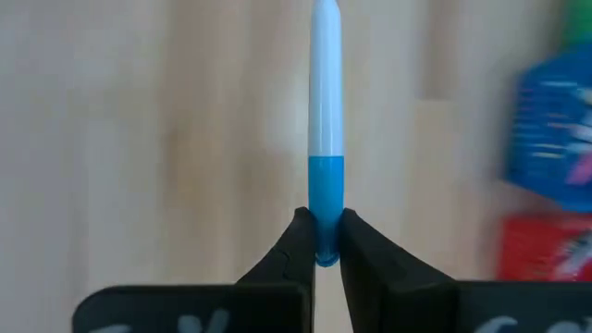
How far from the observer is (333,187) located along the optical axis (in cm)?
9.7

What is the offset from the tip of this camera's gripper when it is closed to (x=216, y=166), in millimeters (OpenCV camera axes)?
(-62, -20, 83)

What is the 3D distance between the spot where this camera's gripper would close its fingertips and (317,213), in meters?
0.013

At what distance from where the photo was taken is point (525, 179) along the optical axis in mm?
233

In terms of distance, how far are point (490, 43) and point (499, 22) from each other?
0.058 ft

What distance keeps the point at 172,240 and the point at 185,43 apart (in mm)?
121

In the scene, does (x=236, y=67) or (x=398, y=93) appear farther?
(x=398, y=93)

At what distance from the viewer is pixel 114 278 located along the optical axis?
18.4 cm

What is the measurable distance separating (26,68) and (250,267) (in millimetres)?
173

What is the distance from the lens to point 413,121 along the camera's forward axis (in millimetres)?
224

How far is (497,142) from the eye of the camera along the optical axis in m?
0.245

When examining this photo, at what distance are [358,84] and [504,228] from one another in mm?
182

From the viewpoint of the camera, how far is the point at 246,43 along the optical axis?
18.8 centimetres

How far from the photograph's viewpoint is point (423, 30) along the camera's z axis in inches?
8.54

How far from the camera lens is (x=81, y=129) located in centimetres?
17.1

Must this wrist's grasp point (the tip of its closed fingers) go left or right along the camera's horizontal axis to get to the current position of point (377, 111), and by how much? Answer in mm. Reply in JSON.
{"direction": "right", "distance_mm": 47}

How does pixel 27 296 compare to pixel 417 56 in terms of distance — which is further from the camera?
pixel 417 56

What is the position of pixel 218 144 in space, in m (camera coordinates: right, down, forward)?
(-0.050, -0.015, 0.191)

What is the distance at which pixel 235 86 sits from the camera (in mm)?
189

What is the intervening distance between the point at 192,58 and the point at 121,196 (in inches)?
3.69

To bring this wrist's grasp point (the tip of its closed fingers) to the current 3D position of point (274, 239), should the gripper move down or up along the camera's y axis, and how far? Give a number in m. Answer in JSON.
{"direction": "down", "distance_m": 0.030}

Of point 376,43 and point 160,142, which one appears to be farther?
point 376,43

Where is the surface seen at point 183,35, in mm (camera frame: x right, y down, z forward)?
(-68, -79, 178)

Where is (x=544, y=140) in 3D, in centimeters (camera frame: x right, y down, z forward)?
(18.2, -2.1, 21.9)
